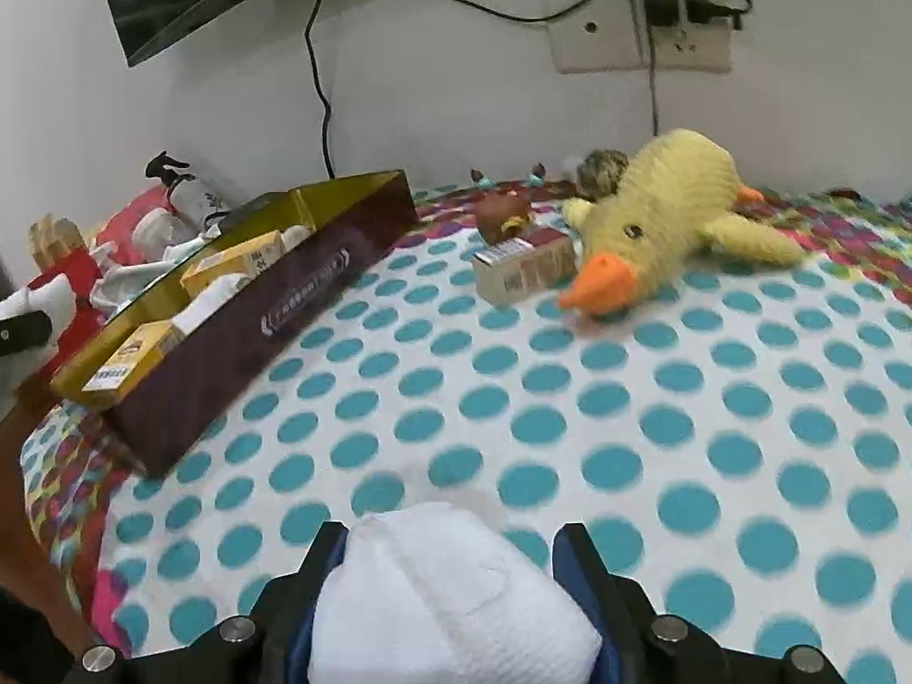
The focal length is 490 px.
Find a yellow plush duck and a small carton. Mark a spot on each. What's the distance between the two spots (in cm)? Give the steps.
Yellow plush duck: pixel (661, 219), depth ≈ 23.9 cm
Small carton: pixel (527, 267), depth ≈ 28.8 cm
Offset across the image ≈ 7.2 cm
Depth offset = 28.8 − 23.9 = 4.9 cm
Straight-line distance = √(offset across the image² + depth offset²) = √(7.2² + 4.9²) = 8.7 cm
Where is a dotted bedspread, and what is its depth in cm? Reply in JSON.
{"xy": [693, 427], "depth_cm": 19.2}
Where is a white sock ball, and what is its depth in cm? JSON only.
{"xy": [446, 648], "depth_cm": 7.3}
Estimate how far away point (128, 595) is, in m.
0.19
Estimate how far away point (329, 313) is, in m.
0.35
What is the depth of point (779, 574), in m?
0.14
